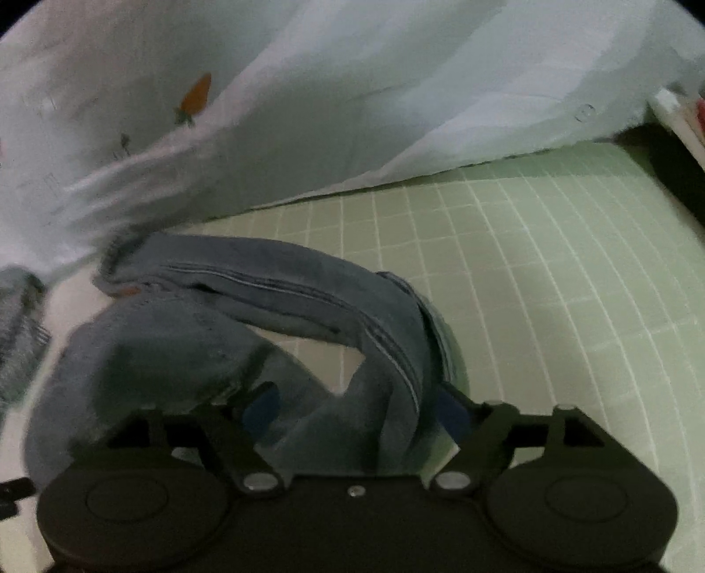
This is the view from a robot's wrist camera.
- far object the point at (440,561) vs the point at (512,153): point at (512,153)
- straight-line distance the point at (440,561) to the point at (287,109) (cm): 32.4
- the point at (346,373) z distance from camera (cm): 22.0
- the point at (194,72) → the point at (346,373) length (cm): 30.7
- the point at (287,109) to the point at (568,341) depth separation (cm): 4.2
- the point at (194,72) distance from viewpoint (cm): 22.5
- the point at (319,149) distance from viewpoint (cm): 29.9
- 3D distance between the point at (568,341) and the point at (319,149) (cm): 28.6
